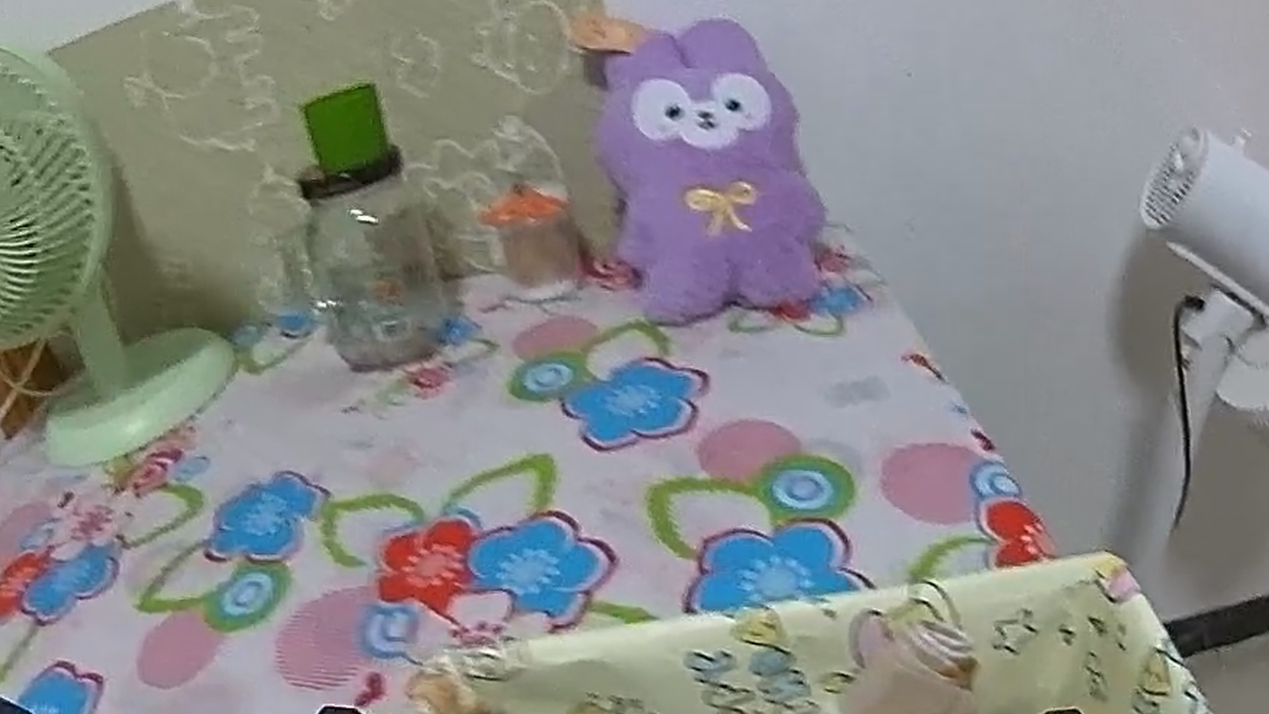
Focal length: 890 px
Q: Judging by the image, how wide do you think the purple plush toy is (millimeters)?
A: 126 millimetres
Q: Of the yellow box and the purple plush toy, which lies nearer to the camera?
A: The yellow box
